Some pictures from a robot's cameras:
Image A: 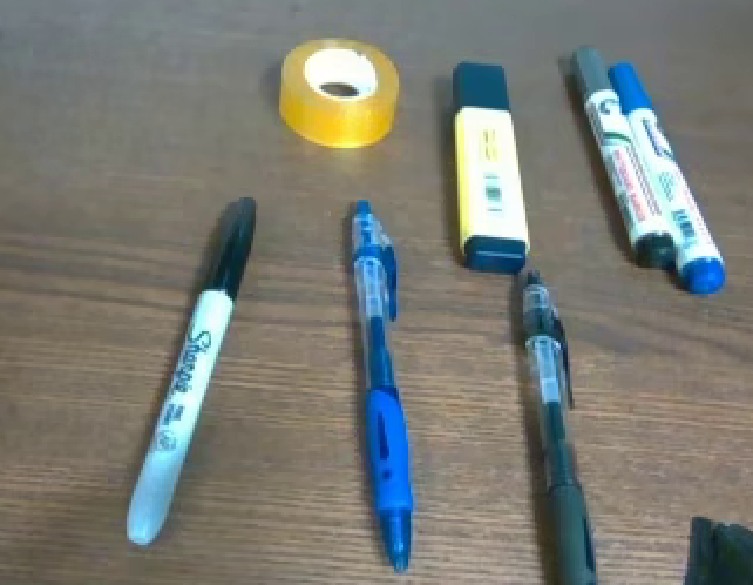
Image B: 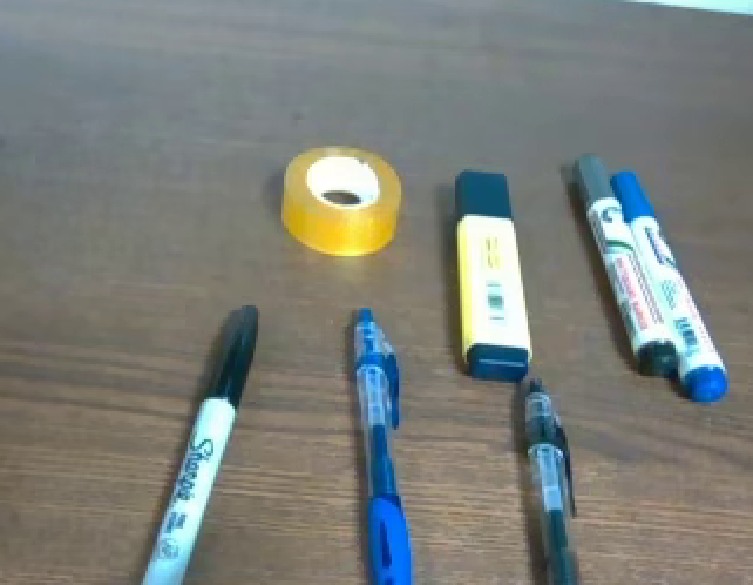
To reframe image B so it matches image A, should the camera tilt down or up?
down
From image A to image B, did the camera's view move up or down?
up
